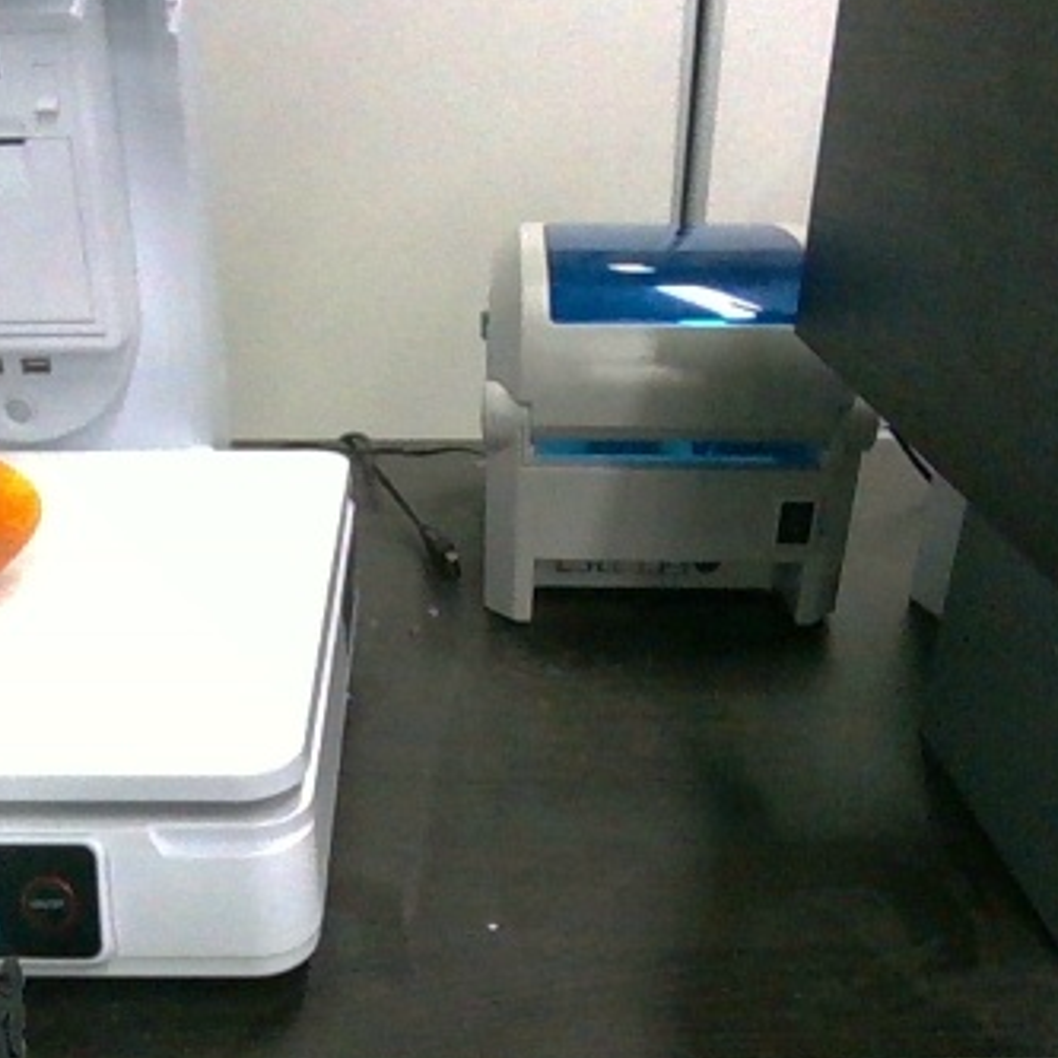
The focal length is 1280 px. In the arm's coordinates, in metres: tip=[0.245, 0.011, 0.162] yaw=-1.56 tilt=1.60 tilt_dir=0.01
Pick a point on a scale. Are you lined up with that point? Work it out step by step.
Scale: pixel (147, 827)
Spot straight below the gripper: below the picture
Gap right in the picture ≈ -0.088 m
Gap up in the picture ≈ 0.232 m
Picture right, in the arm's axes = (cos(yaw), sin(yaw)) = (cos(-1.56), sin(-1.56)) = (0.011, -1.000)
Picture up, in the arm's axes = (-sin(yaw), cos(yaw)) = (1.000, 0.011)
Move = gap right × picture right + gap up × picture up = -0.088 × (0.011, -1.000) + 0.232 × (1.000, 0.011) = (0.231, 0.091) m
Target = tip + move = (0.245, 0.011) + (0.231, 0.091) = (0.476, 0.102) m
Distance to move = √(0.231² + 0.091²) = 0.248 m
Lined up (within 0.02 m)? 0.248 ≥ 0.02, so no
